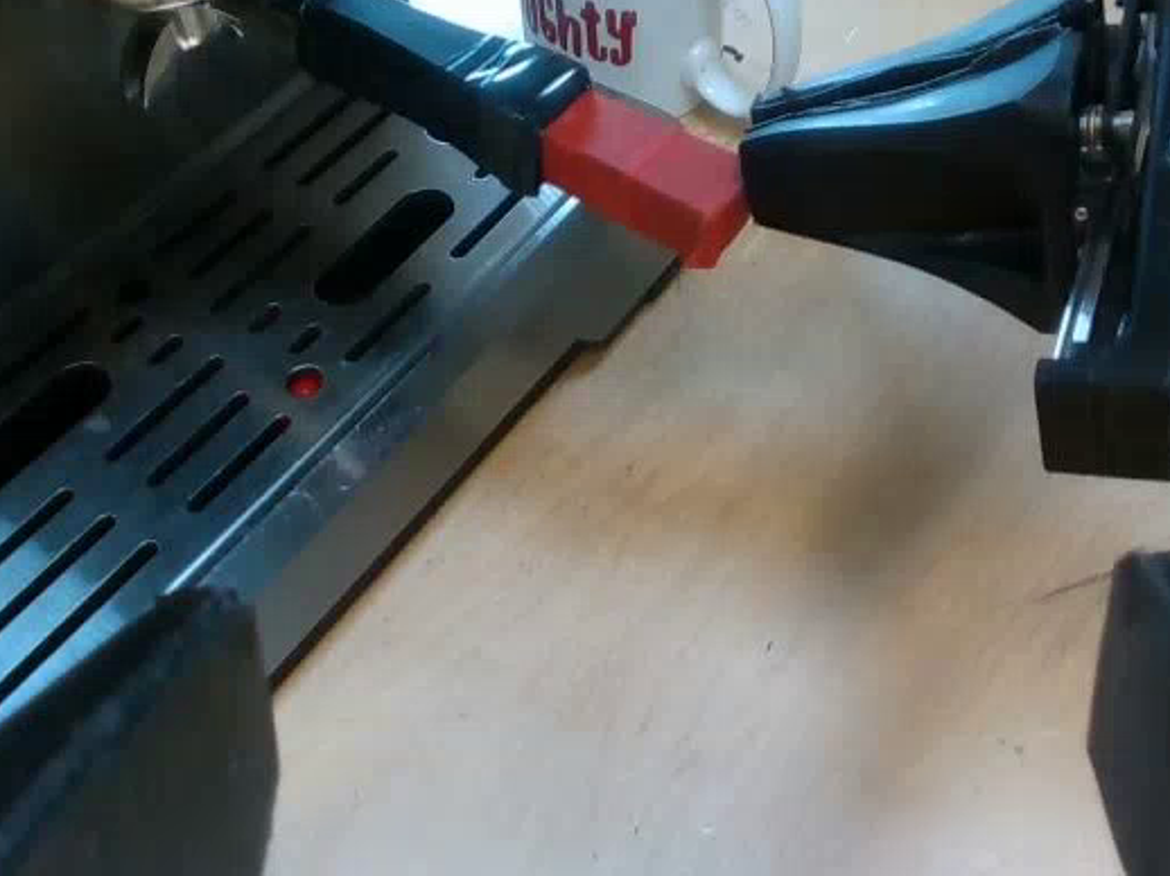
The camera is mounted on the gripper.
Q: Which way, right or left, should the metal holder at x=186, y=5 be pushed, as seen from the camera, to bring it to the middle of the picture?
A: right
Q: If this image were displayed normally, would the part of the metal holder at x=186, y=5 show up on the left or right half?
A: left
